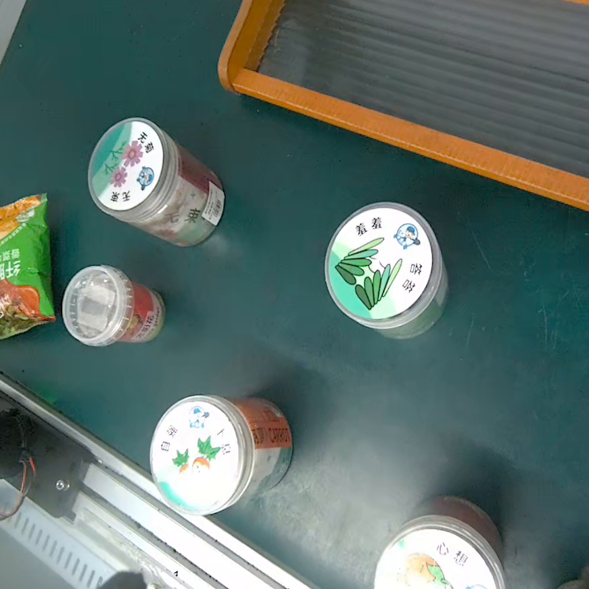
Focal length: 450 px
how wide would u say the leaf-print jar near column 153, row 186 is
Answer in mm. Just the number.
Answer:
79
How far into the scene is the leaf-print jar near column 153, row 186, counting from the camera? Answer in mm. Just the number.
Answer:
385
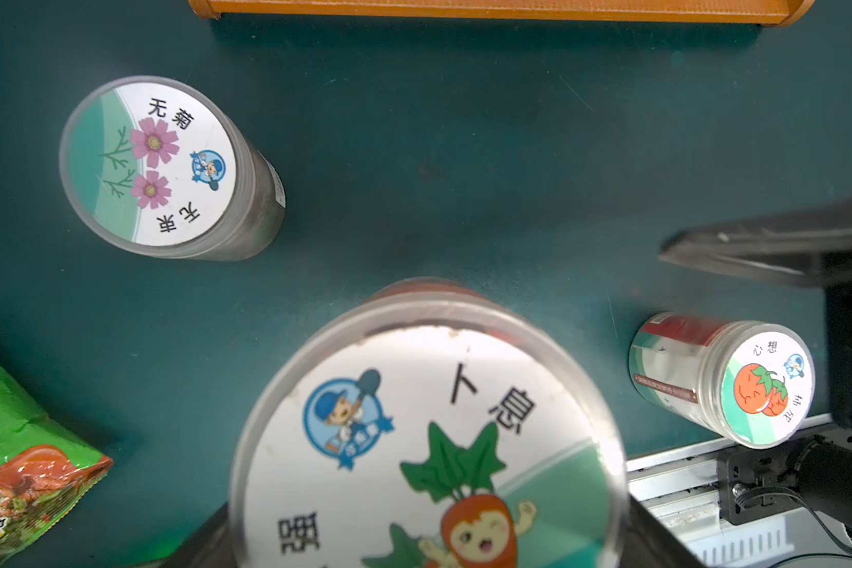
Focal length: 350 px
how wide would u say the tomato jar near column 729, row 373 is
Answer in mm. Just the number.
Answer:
77
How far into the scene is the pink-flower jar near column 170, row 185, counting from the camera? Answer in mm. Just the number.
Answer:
172
